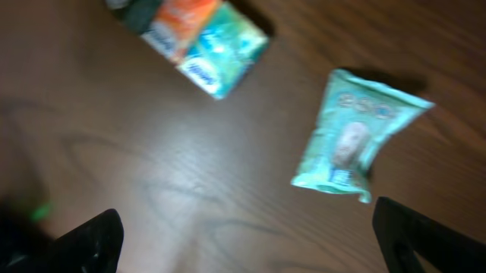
In a mirrored, selfie-style preview of this shot, which way from the orange packet @ (183, 15) is the mint-green packet @ (368, 110): right or left?
Answer: left
Which of the orange packet @ (183, 15) or the mint-green packet @ (368, 110) leaves more empty space between itself and the bottom of the image?
Answer: the orange packet
Which way does the mint-green packet @ (368, 110) slide in the picture if it's pulled away from the orange packet @ (183, 15), left or right?
Answer: right
A graduated filter darkens the photo progressively toward its top edge. Which of the orange packet @ (183, 15) or the mint-green packet @ (368, 110) gets darkened more?
Answer: the orange packet
